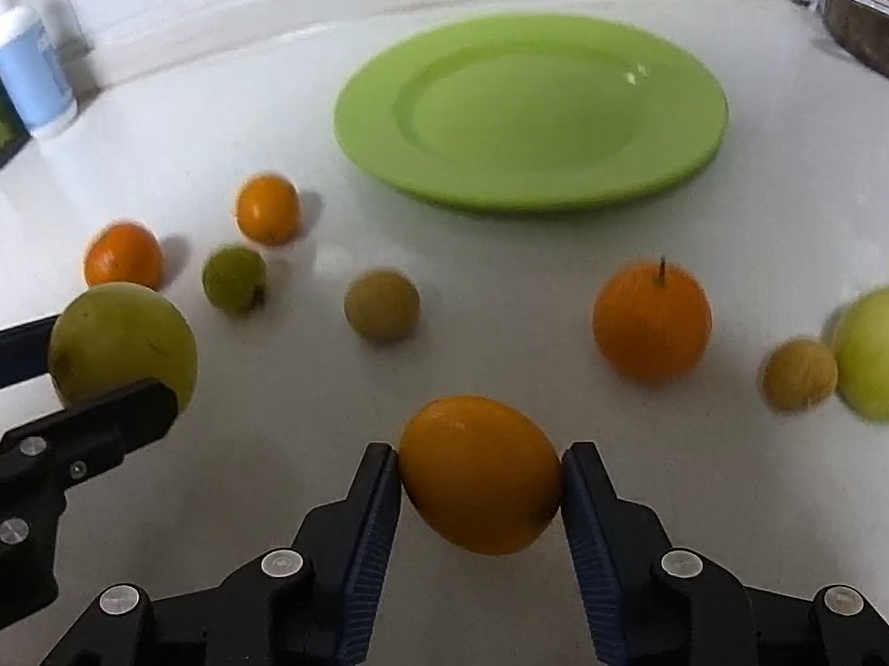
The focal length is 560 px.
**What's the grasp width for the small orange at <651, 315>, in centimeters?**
It's about 4.0 cm across.

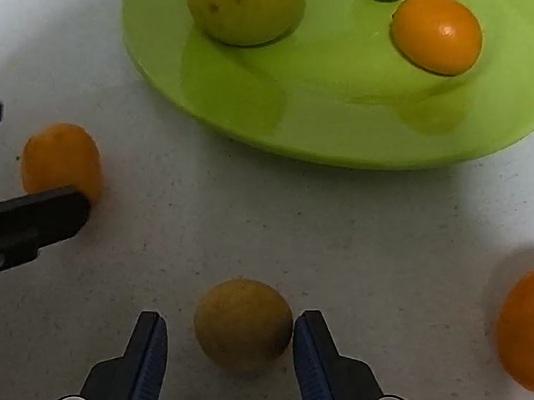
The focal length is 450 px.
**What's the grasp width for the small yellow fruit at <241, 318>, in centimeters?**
It's about 2.7 cm across.

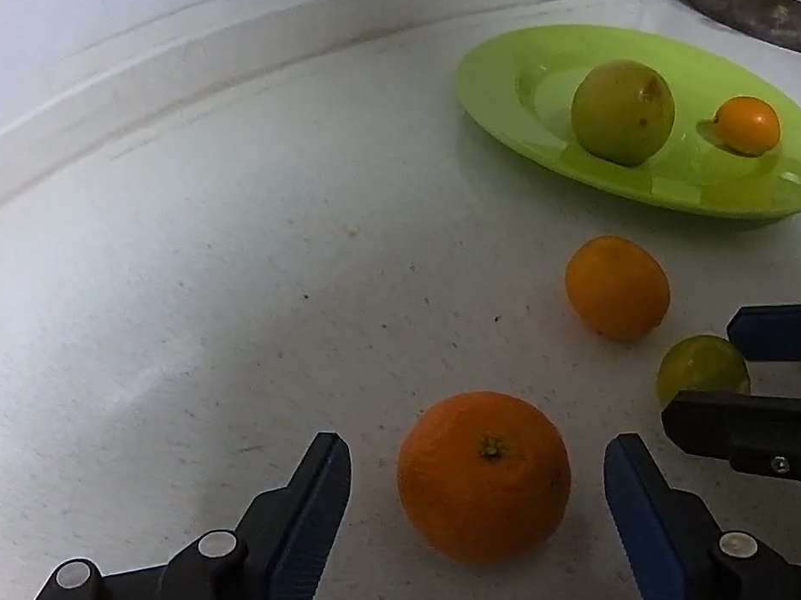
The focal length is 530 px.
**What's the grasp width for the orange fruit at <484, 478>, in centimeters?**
It's about 3.9 cm across.

